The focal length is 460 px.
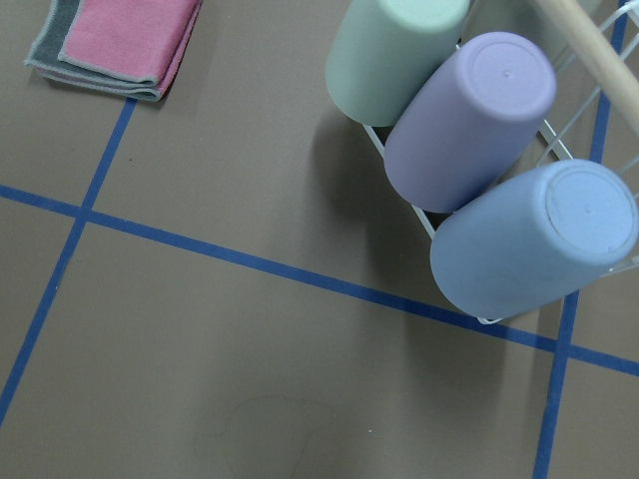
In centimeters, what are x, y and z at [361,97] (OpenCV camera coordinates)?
(2.8, -9.4, 30.8)

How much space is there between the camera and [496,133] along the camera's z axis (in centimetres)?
23.4

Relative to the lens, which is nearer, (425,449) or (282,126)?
(425,449)

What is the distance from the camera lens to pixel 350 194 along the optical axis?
384mm

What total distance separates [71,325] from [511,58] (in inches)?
14.33

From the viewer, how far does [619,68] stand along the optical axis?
0.212 meters

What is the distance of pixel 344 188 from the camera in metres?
0.386

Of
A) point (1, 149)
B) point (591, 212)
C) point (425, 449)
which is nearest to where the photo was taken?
point (591, 212)

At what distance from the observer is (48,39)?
1.371 ft

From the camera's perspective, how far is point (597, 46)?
0.216 metres

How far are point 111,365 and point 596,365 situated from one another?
1.220 ft

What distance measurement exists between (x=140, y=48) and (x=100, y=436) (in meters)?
0.325

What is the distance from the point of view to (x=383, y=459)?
1.107 feet

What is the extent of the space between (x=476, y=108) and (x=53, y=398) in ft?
1.199

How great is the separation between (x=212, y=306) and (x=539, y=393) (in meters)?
0.258

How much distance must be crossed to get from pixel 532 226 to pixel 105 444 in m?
0.335

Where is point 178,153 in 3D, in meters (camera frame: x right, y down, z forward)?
(-0.123, -0.074, 0.399)

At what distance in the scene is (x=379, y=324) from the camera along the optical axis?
0.359m

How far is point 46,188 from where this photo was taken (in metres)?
0.397

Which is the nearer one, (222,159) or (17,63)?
(222,159)

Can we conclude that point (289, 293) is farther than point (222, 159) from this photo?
No

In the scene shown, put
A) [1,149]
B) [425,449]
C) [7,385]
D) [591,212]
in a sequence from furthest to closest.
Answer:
1. [1,149]
2. [7,385]
3. [425,449]
4. [591,212]

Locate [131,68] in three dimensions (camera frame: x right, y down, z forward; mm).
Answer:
(-166, -149, 405)
